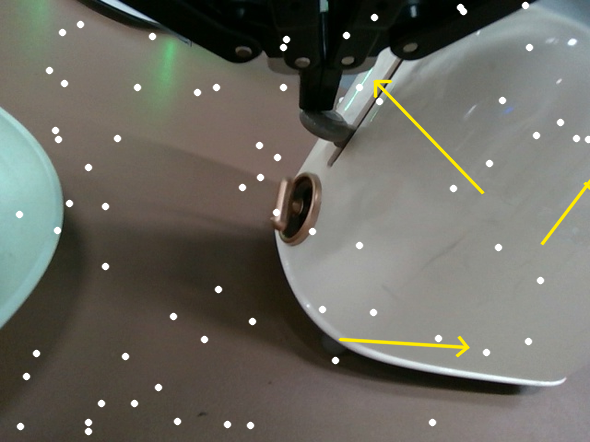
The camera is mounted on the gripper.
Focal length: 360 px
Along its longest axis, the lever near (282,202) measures 0.037 m.
